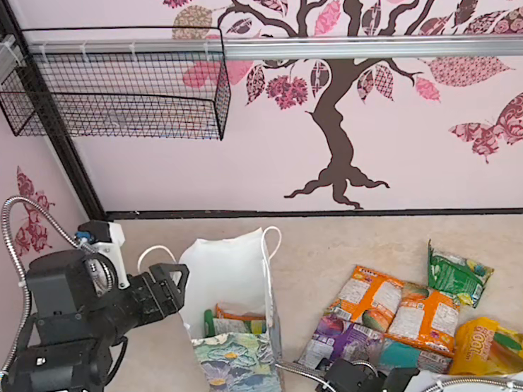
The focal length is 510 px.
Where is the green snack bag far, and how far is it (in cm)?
(465, 280), 105.7 cm
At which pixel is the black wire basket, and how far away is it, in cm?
(186, 99), 83.0 cm
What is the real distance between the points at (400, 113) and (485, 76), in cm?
18.0
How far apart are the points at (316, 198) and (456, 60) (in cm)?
43.6
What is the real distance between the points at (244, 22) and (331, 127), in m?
0.281
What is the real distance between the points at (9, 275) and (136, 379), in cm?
49.0
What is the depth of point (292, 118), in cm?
109.2
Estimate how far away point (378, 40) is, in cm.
94.6
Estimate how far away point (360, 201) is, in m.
1.258
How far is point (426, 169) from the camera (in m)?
1.207
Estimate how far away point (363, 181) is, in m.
1.223
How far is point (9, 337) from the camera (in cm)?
53.5
